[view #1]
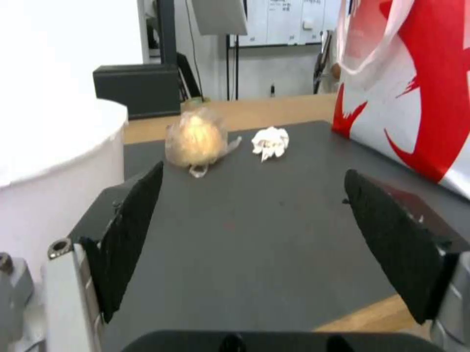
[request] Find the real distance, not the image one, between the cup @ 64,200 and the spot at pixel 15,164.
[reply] 0.185m
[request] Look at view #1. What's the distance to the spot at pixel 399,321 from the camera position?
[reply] 0.191m
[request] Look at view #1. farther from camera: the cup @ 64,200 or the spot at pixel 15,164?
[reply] The spot at pixel 15,164
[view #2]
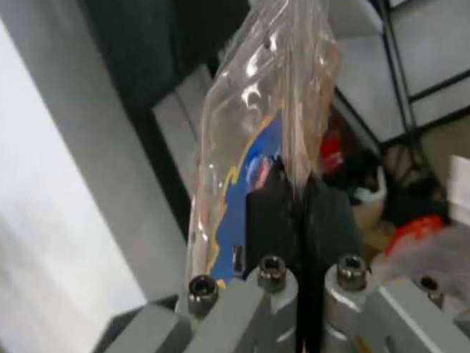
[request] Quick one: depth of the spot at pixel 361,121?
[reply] 2.698m
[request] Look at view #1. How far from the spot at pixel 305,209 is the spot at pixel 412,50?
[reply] 0.216m
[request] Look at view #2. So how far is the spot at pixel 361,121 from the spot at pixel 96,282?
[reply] 2.338m
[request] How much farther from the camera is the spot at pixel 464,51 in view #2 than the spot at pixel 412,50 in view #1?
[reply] 2.199m
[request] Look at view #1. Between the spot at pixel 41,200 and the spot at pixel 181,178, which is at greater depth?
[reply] The spot at pixel 181,178
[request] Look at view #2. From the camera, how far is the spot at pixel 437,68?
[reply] 2.596m
